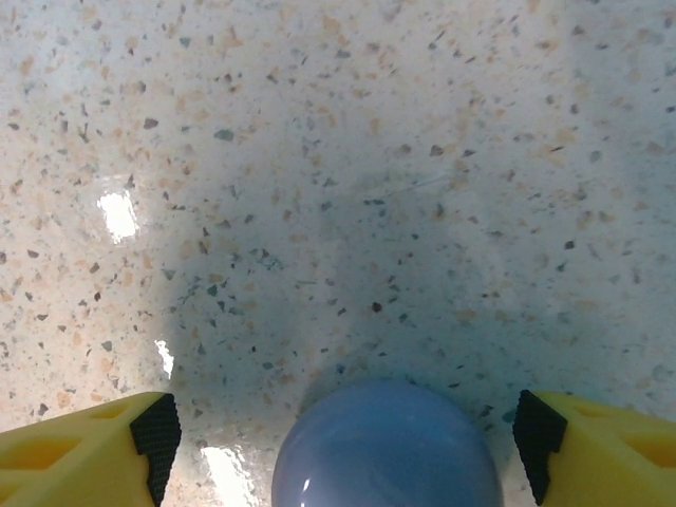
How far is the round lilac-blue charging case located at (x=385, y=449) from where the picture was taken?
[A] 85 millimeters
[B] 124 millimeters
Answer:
A
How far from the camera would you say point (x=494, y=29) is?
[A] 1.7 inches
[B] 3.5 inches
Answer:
B
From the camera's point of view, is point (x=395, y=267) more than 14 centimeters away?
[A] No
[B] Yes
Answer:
A
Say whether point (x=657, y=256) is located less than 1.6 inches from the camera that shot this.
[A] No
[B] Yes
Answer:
A
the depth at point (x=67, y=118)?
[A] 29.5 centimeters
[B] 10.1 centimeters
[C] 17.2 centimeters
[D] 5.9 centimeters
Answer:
B
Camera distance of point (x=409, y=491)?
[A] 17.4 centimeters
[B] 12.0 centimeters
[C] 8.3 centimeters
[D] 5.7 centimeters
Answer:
C
